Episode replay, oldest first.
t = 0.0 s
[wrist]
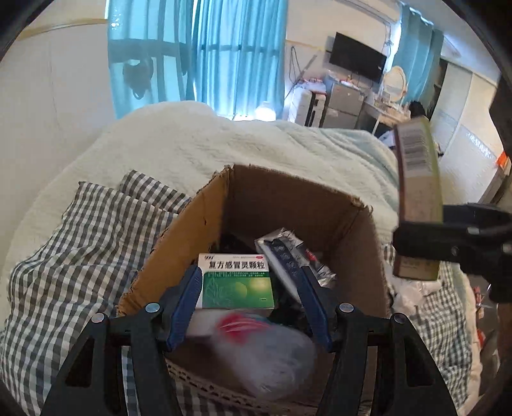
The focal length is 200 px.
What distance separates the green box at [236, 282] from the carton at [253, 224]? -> 14.2 cm
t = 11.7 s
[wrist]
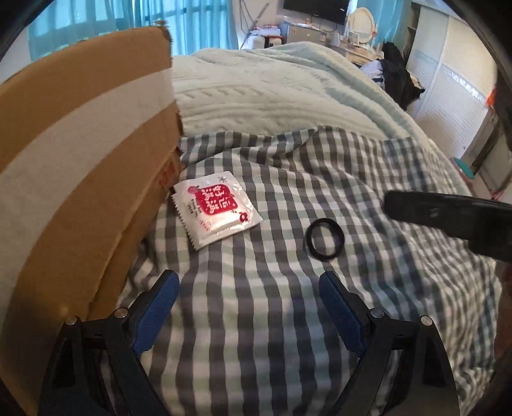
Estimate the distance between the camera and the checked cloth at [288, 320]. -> 11.3 cm
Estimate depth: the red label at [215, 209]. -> 15.8 cm
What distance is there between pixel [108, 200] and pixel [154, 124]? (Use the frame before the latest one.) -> 34.1 cm
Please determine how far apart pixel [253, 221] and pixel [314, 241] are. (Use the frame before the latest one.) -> 11.1 cm
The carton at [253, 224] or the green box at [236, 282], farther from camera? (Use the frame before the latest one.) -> The carton
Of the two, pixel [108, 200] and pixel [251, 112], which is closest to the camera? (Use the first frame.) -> Pixel [108, 200]
